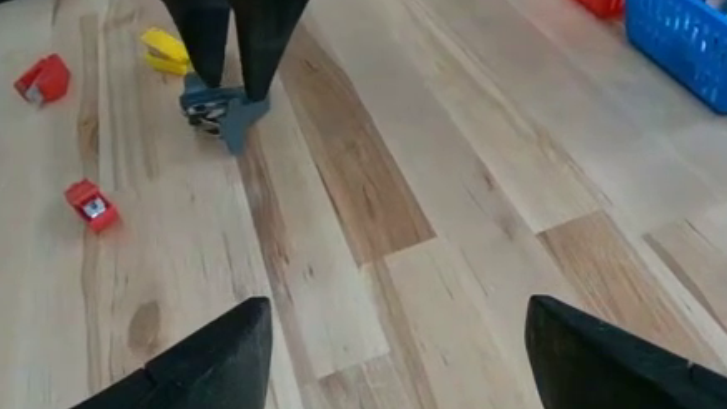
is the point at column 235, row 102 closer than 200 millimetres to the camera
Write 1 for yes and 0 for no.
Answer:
0
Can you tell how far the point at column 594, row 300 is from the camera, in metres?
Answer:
Close to 0.242 metres.
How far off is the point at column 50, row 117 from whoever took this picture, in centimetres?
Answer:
The point at column 50, row 117 sits about 40.0 centimetres away.
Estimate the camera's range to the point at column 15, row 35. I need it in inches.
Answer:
About 19.3 inches from the camera.
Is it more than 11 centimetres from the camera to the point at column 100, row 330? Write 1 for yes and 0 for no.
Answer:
1
